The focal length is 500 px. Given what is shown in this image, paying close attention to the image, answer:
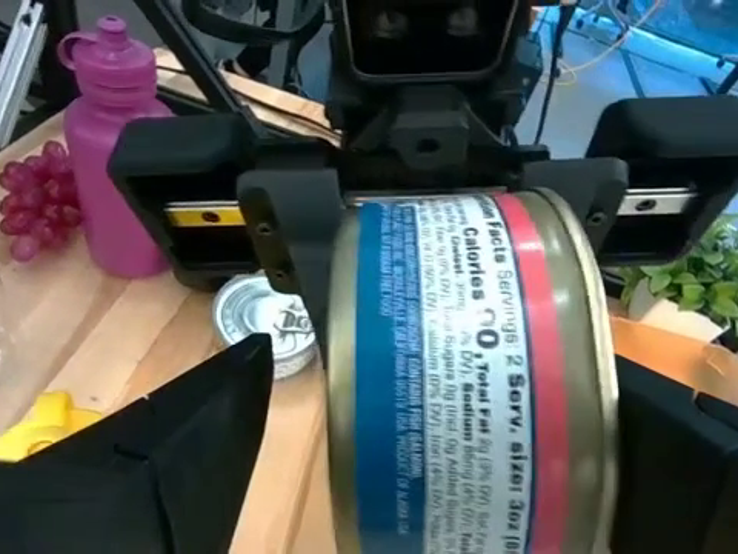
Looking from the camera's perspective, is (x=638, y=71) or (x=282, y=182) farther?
(x=638, y=71)

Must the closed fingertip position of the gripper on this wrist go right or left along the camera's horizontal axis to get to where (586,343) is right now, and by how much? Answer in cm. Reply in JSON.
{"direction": "right", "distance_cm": 2.2}

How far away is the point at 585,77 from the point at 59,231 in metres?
3.89

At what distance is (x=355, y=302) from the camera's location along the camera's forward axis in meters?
0.08

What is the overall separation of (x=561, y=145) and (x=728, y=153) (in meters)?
2.82

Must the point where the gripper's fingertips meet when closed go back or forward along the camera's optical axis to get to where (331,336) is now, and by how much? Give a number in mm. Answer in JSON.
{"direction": "back", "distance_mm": 28}

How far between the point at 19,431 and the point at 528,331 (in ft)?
0.50

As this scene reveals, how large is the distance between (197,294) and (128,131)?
28.8 cm

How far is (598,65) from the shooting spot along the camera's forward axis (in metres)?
3.81

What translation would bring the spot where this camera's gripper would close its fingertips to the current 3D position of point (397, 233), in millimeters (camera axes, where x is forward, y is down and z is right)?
(-19, -26, -6)

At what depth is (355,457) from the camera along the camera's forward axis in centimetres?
7.7

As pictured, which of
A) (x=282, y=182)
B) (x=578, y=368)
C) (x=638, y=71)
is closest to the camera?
(x=578, y=368)

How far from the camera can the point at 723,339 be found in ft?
1.78

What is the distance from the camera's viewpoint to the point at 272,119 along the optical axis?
613 millimetres

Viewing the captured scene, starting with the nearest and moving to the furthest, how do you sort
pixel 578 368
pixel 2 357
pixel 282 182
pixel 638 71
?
pixel 578 368
pixel 282 182
pixel 2 357
pixel 638 71

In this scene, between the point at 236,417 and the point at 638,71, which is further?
the point at 638,71

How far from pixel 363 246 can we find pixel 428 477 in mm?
39

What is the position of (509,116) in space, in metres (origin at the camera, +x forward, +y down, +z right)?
(0.156, -0.050, 0.044)

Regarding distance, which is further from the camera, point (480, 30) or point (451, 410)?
point (480, 30)

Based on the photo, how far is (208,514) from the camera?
0.07 metres

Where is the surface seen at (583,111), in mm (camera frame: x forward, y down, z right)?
(3118, -1040, 1350)

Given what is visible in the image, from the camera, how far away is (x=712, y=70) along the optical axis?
4104 mm

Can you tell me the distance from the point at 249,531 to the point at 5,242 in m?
0.31

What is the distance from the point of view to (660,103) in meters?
0.14

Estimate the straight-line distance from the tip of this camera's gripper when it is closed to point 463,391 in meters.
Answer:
0.04

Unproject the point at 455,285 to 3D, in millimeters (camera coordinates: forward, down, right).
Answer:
(82, 1, 14)

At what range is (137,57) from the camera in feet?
1.01
